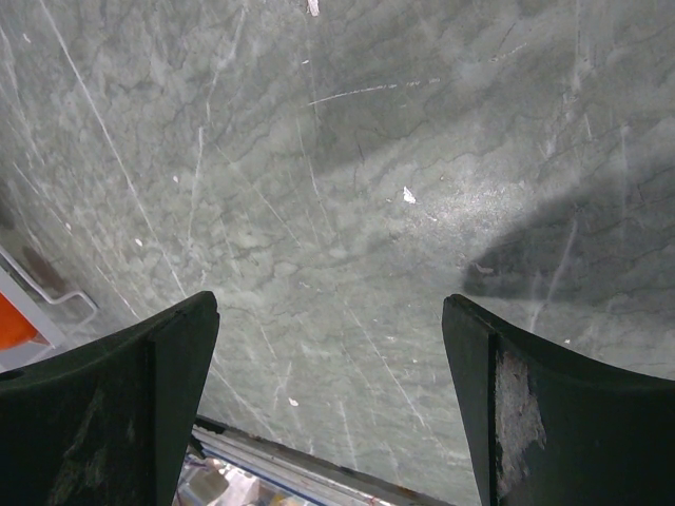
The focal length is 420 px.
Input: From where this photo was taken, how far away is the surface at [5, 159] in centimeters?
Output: That's 34 cm.
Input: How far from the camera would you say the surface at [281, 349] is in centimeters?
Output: 27 cm, roughly.
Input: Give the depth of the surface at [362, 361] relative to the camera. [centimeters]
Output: About 22 cm.
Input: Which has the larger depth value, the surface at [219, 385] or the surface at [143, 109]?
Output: The surface at [219, 385] is further.
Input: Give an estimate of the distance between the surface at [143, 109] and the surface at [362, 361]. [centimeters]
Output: 17 cm or so.
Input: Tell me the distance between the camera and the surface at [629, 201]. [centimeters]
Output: 11 cm from the camera.
